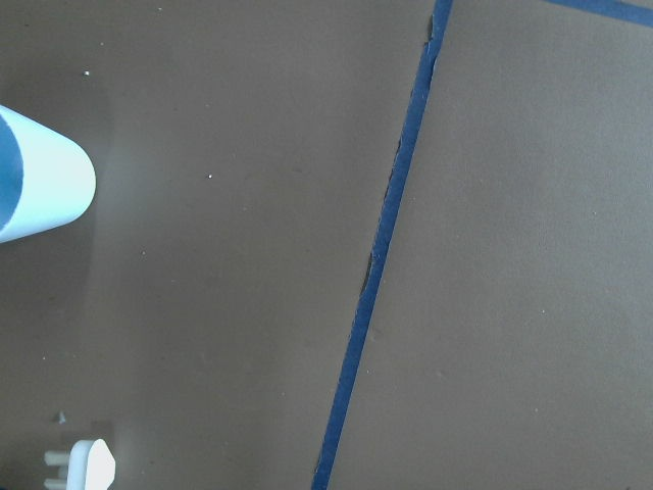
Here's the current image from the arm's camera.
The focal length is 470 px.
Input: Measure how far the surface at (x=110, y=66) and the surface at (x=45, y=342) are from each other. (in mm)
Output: 184 mm
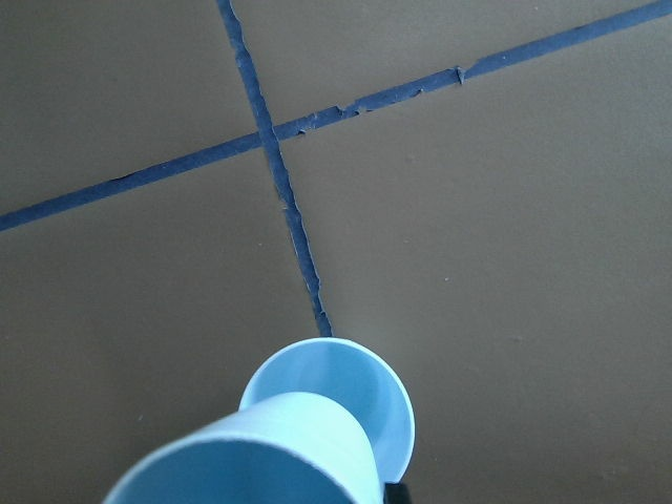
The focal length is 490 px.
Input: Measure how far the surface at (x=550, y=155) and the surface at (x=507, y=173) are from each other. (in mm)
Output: 29 mm
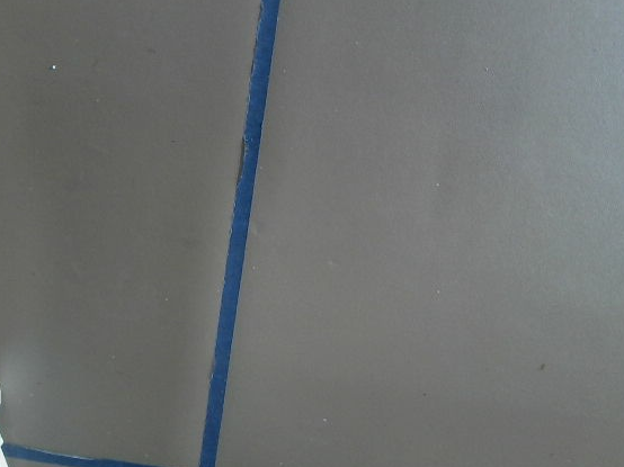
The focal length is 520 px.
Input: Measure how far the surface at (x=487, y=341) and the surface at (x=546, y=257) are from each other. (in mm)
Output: 61 mm
